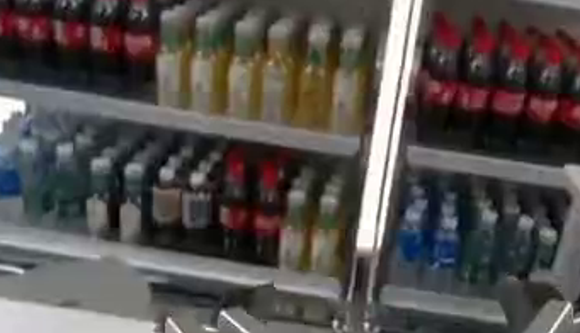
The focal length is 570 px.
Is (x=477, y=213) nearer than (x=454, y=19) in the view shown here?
Yes

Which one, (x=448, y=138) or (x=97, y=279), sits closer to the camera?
(x=97, y=279)

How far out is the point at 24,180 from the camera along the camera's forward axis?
1319mm

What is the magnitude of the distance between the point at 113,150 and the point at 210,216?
280 mm

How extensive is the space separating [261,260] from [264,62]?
441 mm

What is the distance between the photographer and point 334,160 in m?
1.39

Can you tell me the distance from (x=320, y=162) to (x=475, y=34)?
477 millimetres

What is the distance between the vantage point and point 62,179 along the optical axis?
4.283ft

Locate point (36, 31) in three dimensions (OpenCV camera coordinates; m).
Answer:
(-0.498, -0.269, 1.211)

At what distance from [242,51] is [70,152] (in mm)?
448

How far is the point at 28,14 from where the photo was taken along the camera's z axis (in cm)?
120.4

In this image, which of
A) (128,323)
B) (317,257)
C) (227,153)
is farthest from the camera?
(227,153)

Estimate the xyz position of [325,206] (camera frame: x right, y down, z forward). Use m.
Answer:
(0.080, 0.086, 1.217)

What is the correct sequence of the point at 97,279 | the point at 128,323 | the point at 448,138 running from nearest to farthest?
the point at 128,323 → the point at 97,279 → the point at 448,138

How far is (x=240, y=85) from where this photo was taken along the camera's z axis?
3.837 ft

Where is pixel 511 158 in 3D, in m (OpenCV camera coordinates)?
(0.452, -0.016, 1.100)

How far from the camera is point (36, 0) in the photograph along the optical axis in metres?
1.20

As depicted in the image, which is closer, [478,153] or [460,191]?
[478,153]

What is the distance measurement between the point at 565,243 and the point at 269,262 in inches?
25.09

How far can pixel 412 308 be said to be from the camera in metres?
1.19

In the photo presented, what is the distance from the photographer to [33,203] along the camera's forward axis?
1344 millimetres

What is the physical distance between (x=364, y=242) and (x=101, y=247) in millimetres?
581

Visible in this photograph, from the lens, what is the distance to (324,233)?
4.056 feet
